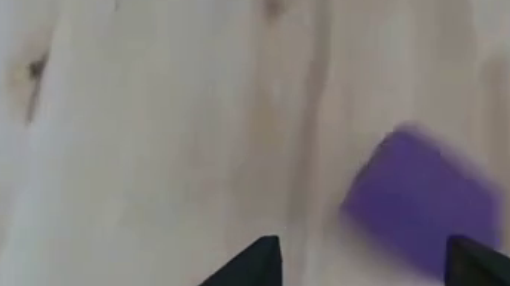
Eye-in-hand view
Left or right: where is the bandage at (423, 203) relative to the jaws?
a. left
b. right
b. right
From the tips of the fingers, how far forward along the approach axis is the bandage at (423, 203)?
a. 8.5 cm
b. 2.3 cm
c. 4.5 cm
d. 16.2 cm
a. 8.5 cm
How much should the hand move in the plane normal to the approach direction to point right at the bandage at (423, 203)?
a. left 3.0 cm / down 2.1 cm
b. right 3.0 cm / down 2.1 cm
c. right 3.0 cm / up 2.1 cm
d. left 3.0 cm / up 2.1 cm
b. right 3.0 cm / down 2.1 cm
